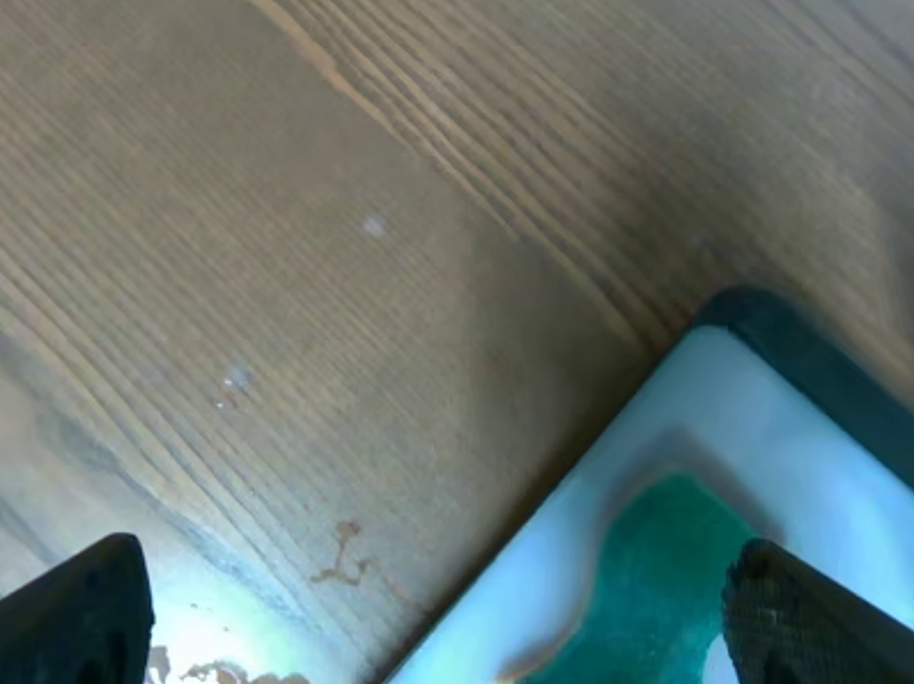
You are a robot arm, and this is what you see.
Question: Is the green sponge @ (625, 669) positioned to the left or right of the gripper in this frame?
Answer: right

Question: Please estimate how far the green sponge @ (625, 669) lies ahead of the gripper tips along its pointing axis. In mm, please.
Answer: 133

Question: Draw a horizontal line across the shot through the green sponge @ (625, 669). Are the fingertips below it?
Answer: no

